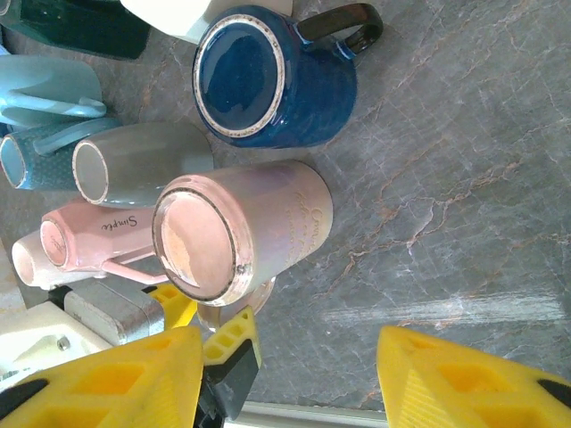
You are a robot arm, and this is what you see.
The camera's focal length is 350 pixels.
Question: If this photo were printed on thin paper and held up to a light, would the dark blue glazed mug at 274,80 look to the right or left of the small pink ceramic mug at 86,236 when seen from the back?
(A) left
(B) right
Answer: (A)

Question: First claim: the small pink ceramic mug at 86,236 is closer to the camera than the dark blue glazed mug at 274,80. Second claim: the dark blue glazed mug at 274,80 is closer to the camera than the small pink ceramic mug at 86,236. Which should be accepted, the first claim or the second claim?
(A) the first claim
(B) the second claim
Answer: (B)

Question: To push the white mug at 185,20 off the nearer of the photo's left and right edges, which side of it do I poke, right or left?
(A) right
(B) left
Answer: (A)

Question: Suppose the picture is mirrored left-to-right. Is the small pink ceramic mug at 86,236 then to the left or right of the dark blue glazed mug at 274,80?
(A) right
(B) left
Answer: (A)

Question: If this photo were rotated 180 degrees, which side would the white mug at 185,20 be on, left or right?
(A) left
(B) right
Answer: (B)

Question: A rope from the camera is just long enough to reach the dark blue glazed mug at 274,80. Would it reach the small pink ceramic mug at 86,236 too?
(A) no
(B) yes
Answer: (A)

